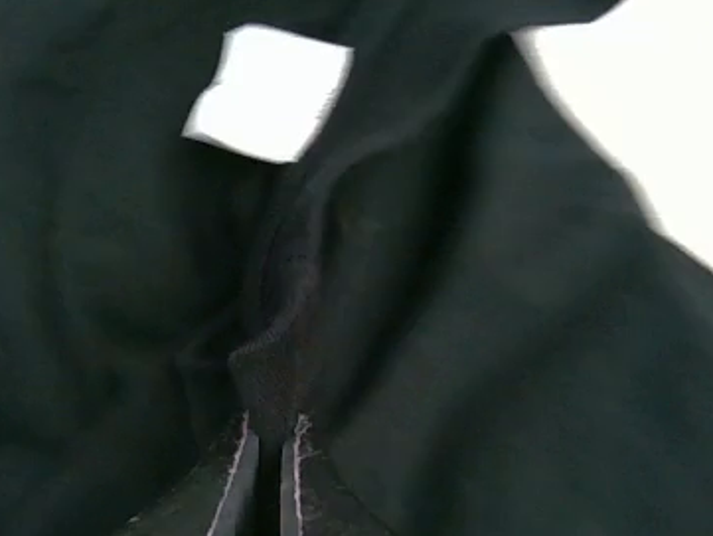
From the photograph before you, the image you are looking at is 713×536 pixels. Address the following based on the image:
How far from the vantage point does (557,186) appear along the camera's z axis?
0.19m

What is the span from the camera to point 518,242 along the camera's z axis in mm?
185

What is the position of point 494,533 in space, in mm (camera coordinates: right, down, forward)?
(34, 65, 185)

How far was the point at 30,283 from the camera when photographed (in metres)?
0.17

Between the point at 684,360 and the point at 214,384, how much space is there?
0.402ft

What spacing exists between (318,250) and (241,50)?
62 millimetres

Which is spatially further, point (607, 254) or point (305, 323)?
point (607, 254)

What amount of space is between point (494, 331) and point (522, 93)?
0.188ft

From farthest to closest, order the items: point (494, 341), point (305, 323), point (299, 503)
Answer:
point (494, 341), point (305, 323), point (299, 503)

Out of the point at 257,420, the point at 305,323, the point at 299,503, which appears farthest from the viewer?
the point at 305,323

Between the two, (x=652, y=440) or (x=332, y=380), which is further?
(x=652, y=440)

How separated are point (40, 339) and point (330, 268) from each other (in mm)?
68

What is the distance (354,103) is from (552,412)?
9.1 centimetres

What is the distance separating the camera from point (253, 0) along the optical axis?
203 mm

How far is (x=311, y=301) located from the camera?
16.1cm

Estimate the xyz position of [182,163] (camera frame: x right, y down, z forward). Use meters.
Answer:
(-0.042, -0.025, 0.190)

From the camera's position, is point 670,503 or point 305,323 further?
point 670,503

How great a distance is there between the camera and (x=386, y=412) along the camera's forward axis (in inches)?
6.82

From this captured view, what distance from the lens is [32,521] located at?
6.43 inches

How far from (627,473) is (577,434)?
1.8cm

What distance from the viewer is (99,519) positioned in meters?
0.16

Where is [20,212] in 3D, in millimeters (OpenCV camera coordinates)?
(-79, -13, 179)

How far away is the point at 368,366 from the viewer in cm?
17.4
